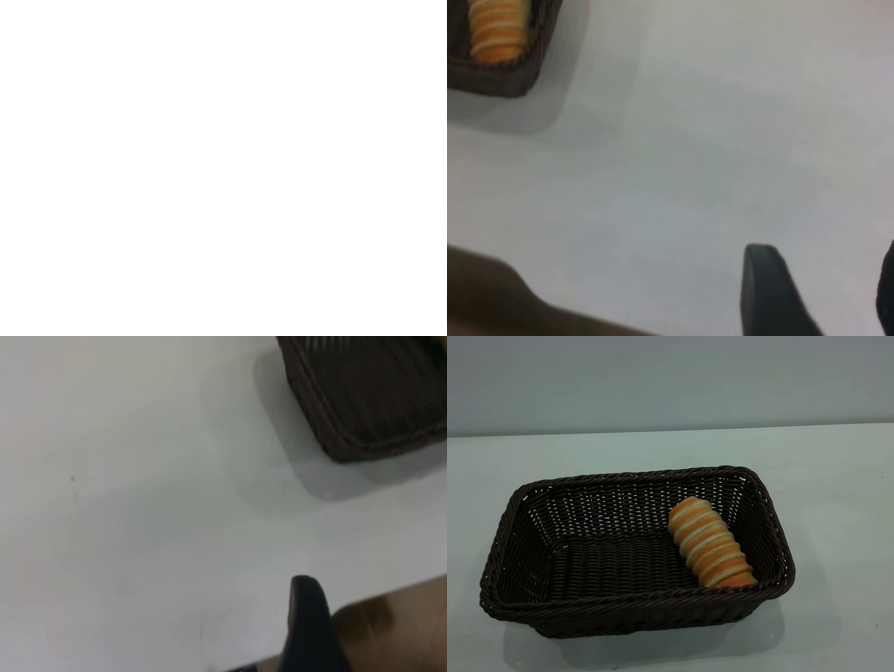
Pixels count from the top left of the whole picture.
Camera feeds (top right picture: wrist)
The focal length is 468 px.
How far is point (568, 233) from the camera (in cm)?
42.5
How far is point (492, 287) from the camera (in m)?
0.405
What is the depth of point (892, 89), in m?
0.498
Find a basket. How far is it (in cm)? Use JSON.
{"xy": [485, 75], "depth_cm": 38.8}
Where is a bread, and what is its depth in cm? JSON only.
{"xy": [496, 9], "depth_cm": 44.0}
